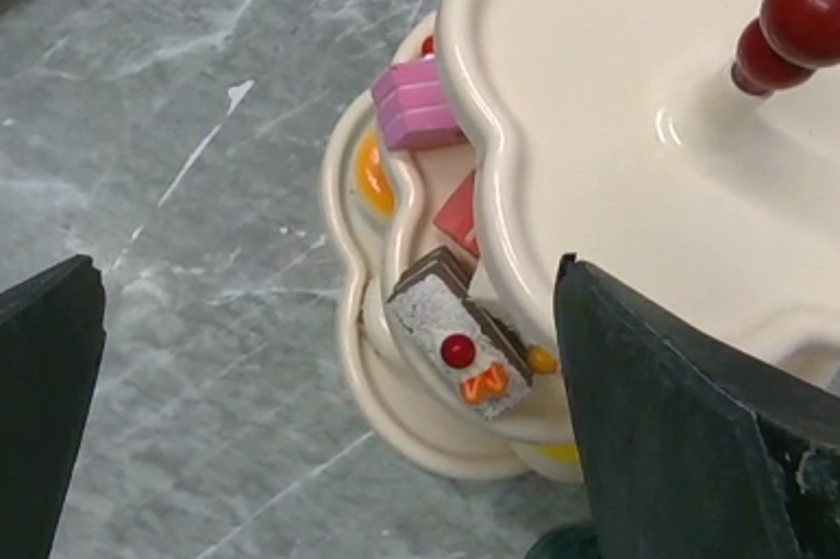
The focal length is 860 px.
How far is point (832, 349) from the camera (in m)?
0.266
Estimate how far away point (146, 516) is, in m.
0.454
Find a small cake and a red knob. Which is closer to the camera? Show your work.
Small cake: at (475, 351), depth ≈ 33.3 cm
Red knob: at (823, 11), depth ≈ 22.4 cm
Compare the depths: 22.4 < 33.3
Answer: red knob
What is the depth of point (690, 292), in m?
0.277
